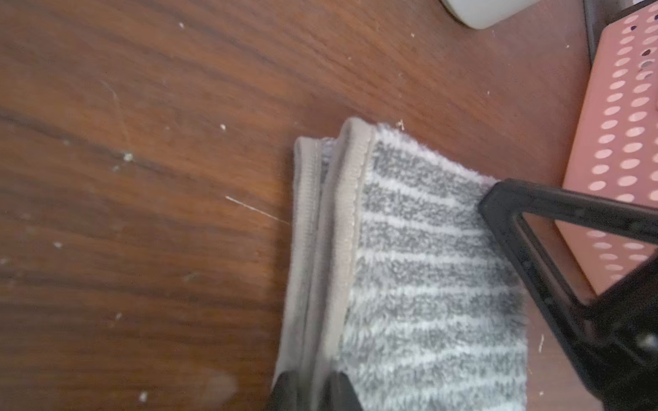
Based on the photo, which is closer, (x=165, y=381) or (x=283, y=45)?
(x=165, y=381)

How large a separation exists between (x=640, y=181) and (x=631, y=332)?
0.145m

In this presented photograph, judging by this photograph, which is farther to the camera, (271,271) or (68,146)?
(271,271)

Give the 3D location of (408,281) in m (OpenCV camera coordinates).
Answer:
(0.032, 0.030, 0.118)

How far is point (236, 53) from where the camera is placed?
0.104m

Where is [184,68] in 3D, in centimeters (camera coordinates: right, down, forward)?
(-4.9, -4.3, 9.4)

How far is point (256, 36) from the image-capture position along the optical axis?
109mm

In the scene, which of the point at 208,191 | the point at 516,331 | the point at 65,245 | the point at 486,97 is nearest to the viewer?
the point at 65,245

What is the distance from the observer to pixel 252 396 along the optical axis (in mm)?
95

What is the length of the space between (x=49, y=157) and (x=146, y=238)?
0.032 metres

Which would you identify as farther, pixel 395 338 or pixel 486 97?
pixel 486 97

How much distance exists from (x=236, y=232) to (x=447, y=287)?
96 millimetres

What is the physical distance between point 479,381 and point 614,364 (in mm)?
49

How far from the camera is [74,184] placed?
75 millimetres

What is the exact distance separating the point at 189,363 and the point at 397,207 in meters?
0.091

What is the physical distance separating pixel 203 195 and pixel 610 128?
11.88 inches

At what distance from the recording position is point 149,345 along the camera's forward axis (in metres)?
0.080

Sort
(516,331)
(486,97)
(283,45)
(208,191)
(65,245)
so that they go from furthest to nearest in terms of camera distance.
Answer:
(486,97)
(516,331)
(283,45)
(208,191)
(65,245)

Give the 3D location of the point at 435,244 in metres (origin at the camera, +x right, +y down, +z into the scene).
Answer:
(0.047, 0.017, 0.128)

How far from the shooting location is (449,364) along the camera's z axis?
124mm

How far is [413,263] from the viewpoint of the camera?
4.73 inches

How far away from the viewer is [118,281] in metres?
0.078

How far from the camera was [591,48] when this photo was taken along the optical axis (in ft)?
1.006
